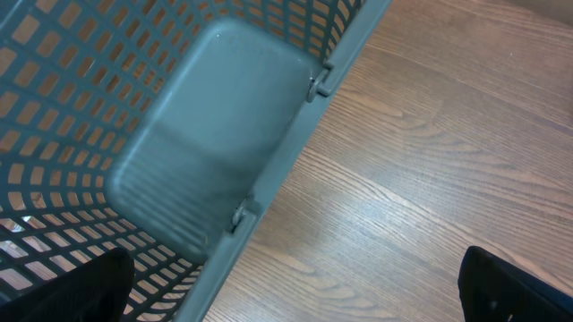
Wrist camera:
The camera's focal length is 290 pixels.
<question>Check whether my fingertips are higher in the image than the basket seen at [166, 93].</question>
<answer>No</answer>
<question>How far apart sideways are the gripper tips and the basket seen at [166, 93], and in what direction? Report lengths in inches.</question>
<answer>Left by 7.8 in</answer>
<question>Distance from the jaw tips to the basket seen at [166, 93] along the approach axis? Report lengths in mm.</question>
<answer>400 mm</answer>
